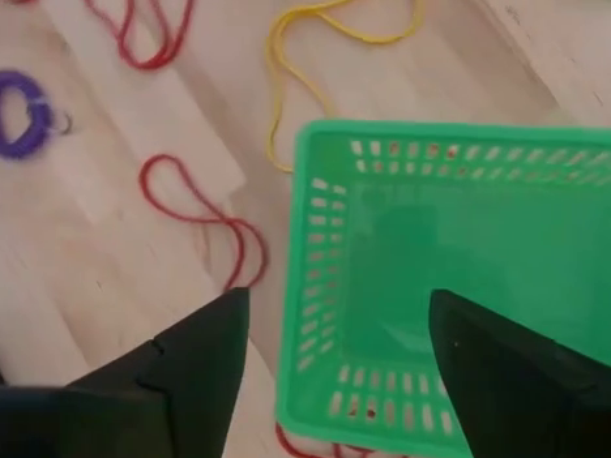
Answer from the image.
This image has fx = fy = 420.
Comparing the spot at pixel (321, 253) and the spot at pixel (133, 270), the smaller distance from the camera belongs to the spot at pixel (321, 253).
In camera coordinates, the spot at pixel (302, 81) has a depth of 21.7 centimeters.
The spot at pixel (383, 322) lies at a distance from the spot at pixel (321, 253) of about 5.1 centimeters.
